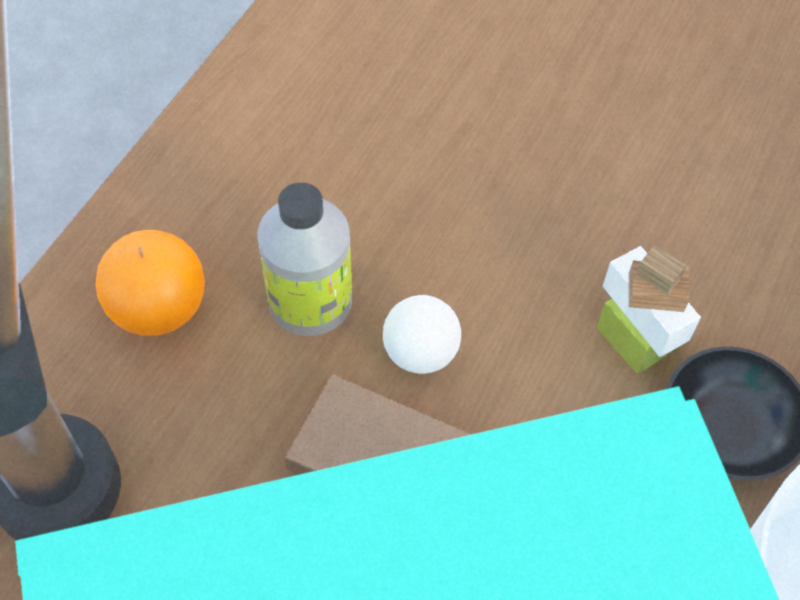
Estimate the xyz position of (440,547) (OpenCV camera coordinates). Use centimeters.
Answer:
(1.3, 7.8, 36.5)

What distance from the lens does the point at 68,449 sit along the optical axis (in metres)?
0.740

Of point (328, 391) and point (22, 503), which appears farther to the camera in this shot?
point (328, 391)

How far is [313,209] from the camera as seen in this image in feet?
2.543

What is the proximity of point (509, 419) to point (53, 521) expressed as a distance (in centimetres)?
32.2

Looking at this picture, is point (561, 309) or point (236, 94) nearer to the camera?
point (561, 309)

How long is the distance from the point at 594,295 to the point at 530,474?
1.750 ft

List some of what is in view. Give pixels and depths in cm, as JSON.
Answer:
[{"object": "bottle", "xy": [306, 261], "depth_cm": 79.4}, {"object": "block", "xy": [660, 270], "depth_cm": 78.3}]

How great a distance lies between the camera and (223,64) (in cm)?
101.0

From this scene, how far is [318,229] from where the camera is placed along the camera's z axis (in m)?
0.789

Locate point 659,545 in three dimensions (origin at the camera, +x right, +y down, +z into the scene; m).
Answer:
(0.082, 0.077, 0.366)

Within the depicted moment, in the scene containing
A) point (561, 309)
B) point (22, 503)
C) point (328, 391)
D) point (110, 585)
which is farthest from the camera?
point (561, 309)

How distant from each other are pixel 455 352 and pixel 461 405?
4.1 centimetres

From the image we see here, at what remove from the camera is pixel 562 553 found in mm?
364

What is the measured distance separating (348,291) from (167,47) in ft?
4.161

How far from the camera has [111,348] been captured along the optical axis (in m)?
0.866

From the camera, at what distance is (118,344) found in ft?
2.848

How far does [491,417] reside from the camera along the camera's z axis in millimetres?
842
